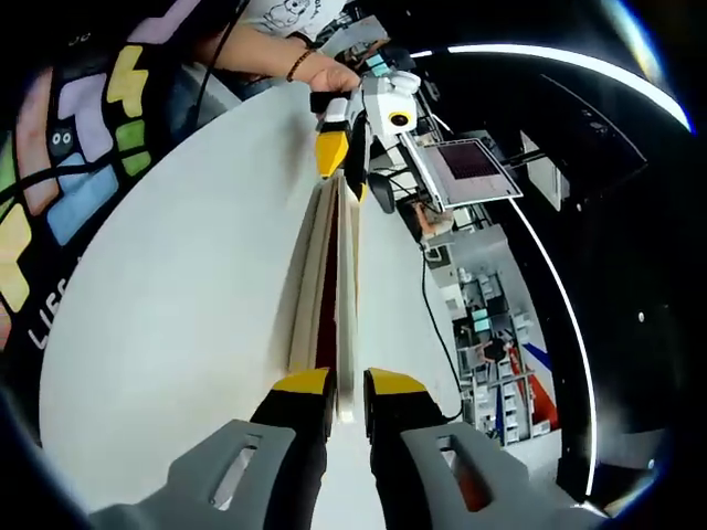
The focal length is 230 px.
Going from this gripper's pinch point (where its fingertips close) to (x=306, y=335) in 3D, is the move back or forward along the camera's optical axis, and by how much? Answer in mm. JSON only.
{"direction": "forward", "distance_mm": 22}

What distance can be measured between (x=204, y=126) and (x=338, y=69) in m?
0.205

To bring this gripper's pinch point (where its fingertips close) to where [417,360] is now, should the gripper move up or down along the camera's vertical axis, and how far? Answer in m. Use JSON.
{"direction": "down", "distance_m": 0.123}

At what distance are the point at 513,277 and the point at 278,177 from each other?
5.559 meters

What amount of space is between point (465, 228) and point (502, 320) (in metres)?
2.621

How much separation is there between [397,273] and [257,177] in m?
0.319

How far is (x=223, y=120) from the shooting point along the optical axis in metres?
0.147

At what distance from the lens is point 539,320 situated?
143.94 inches

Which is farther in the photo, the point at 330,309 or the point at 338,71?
the point at 338,71

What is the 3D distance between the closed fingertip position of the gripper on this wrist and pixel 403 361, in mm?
239

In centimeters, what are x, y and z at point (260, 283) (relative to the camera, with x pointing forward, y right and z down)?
(14.7, -6.0, 1.3)

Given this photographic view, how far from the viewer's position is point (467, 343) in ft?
12.374

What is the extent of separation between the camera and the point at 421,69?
324.3cm

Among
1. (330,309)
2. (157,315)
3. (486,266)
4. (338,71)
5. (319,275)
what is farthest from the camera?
(486,266)

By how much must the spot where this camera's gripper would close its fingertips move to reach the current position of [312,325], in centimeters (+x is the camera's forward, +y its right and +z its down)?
(2.5, -3.8, -1.4)

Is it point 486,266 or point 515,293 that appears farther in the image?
point 486,266

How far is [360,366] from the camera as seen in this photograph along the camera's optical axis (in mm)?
224

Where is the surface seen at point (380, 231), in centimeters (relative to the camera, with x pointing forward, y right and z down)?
(42.5, 5.4, -6.1)

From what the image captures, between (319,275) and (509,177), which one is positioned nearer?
(319,275)

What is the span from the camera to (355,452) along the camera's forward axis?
0.165 m

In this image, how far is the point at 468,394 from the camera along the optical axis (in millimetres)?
2703

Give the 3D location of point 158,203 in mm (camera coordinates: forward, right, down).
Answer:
(91, -104, -33)

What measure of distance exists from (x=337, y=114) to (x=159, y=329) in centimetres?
22.9

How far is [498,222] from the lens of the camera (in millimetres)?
4762

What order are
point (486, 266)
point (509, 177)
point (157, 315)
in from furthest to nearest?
point (486, 266), point (509, 177), point (157, 315)

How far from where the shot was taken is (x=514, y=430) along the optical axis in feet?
8.877

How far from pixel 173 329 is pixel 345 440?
0.539 ft
